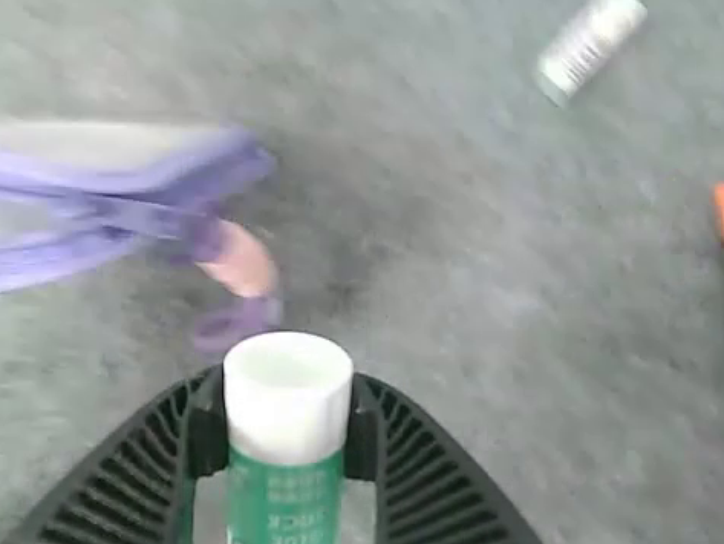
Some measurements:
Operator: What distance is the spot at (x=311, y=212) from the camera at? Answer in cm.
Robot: The camera is separated from the spot at (x=311, y=212) by 34.5 centimetres.
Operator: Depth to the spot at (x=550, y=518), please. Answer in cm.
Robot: In camera coordinates, the spot at (x=550, y=518) has a depth of 29.8 centimetres.
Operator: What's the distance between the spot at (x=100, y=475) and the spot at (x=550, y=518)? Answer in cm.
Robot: Measured point to point, the spot at (x=100, y=475) and the spot at (x=550, y=518) are 24.6 centimetres apart.
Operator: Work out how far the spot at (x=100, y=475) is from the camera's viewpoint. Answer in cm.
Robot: The image puts the spot at (x=100, y=475) at a depth of 9.5 centimetres.
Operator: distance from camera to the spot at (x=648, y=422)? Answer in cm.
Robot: The camera is separated from the spot at (x=648, y=422) by 30.6 centimetres.
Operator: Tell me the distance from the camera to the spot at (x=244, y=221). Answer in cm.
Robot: The estimated depth of the spot at (x=244, y=221) from the camera is 34.6 centimetres.
